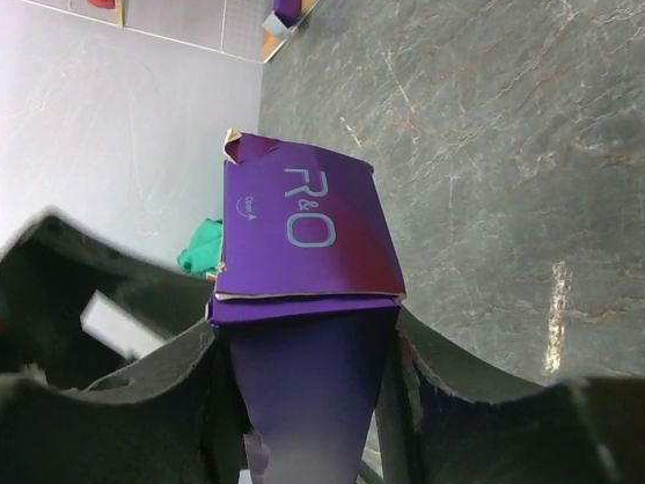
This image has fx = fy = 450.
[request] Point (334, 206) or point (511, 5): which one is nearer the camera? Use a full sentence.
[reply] Weighing point (334, 206) against point (511, 5) for camera distance, the nearer is point (334, 206).
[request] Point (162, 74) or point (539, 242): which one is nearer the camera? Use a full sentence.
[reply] Weighing point (162, 74) against point (539, 242) for camera distance, the nearer is point (539, 242).
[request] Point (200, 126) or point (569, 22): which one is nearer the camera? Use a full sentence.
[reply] Weighing point (200, 126) against point (569, 22) for camera distance, the nearer is point (569, 22).
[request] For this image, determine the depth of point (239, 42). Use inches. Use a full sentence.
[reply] The camera is separated from point (239, 42) by 33.5in.
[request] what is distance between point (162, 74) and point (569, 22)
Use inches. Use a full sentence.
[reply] The vector from point (162, 74) to point (569, 22) has a length of 28.6in.
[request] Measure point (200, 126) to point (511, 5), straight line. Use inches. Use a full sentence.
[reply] The straight-line distance between point (200, 126) and point (511, 5) is 25.7in.
